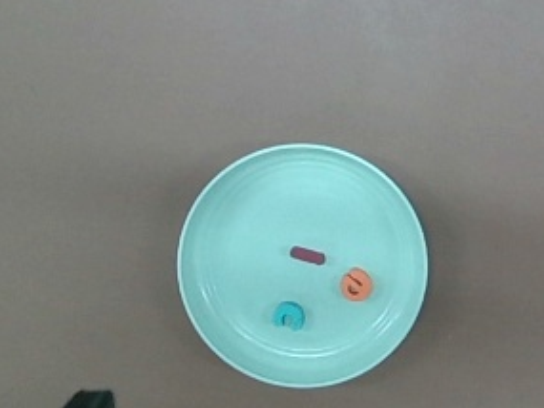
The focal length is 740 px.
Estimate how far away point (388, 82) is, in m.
0.60
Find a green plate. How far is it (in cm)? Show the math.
Location: (294, 195)
Edge pixels: (178, 265), (426, 265)
Span in pixels = 426 − 178 = 248 px
Real span ≈ 19.7 cm
Distance from the camera = focal length × real span ÷ span in pixels = 740 × 19.7 ÷ 248 = 58.8 cm
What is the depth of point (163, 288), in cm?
60.8
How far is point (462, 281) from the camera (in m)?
0.61
